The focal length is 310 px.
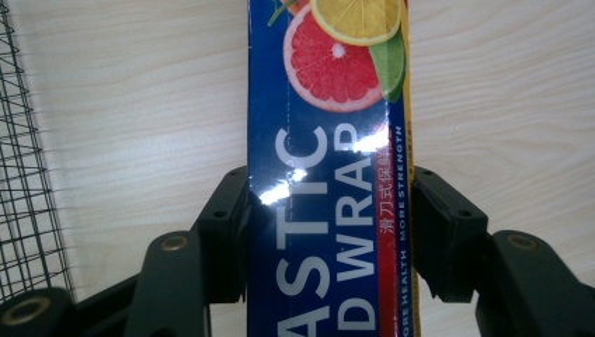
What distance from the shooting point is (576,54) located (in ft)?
0.859

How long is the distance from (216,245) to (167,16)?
20.0 centimetres

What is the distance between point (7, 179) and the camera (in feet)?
0.638

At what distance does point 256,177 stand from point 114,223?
0.166 m

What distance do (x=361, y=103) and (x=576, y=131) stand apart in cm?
28.1

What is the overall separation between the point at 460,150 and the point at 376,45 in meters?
0.189

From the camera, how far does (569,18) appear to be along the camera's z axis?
0.262 meters

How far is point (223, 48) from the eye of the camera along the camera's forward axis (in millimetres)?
216

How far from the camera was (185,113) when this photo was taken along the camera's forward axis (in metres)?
0.212

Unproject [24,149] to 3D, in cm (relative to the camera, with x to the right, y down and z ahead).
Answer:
(-17.8, -1.3, 19.6)

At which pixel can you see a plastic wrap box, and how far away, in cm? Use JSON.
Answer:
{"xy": [330, 174], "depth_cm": 8.4}

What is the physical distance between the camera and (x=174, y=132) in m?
0.210

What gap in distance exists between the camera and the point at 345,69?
0.087 meters

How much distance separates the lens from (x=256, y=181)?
8.5cm

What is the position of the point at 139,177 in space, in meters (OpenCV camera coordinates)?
(-0.108, 0.006, 0.206)

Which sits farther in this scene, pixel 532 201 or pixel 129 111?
pixel 532 201

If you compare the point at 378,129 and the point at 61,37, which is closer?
the point at 378,129

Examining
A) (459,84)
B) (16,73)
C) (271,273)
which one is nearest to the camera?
(271,273)
